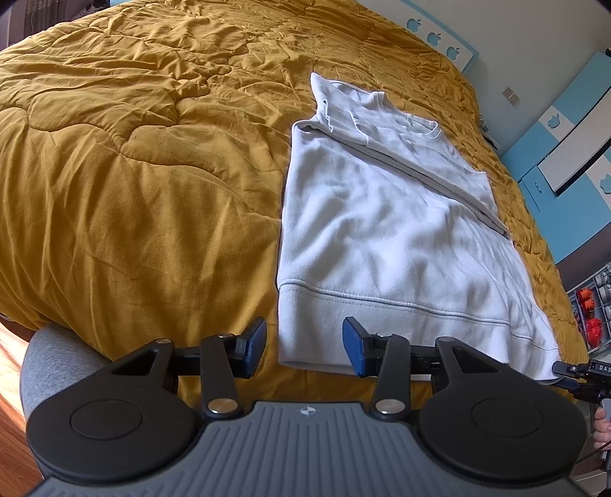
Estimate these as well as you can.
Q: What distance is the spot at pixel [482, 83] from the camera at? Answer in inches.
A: 62.8 inches.
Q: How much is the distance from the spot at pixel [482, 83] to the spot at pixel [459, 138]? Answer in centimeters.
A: About 146.4 centimeters apart.
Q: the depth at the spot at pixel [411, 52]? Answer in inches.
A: It's 51.5 inches away.
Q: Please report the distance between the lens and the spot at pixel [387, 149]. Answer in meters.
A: It's about 0.395 meters away.
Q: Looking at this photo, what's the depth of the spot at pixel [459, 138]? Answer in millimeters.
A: I'd say 819 millimeters.
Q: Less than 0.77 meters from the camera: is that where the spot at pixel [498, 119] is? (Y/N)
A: N.
